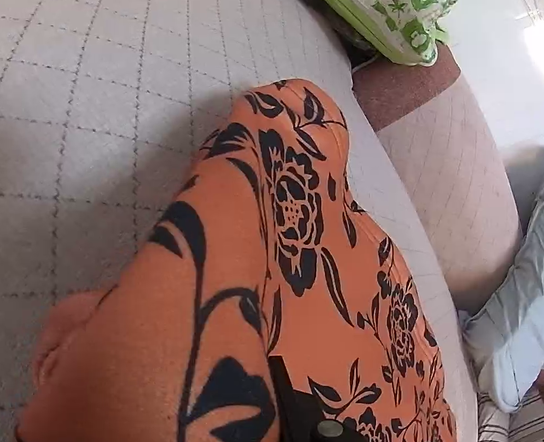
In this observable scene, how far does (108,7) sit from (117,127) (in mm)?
83

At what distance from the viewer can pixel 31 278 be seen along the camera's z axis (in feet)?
0.271

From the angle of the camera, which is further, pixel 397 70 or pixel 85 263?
pixel 397 70

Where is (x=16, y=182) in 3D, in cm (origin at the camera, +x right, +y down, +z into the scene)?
(-8.3, -1.7, 8.8)

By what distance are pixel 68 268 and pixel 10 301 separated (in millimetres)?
23

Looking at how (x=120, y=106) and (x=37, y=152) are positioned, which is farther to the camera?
(x=120, y=106)

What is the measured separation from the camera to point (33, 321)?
0.258 ft

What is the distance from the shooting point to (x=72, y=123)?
111 millimetres

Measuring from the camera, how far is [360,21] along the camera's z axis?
46.3 cm

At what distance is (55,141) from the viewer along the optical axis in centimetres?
10.3

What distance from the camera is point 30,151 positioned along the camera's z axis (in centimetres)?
9.5

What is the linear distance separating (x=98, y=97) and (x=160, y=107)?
0.033 meters

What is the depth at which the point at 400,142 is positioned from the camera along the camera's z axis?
1.807 ft

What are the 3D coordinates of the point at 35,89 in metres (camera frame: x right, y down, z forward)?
(-0.088, -0.056, 0.101)

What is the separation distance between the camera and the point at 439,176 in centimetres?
56.0

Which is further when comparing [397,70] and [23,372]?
[397,70]

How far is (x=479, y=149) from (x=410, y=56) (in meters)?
0.228
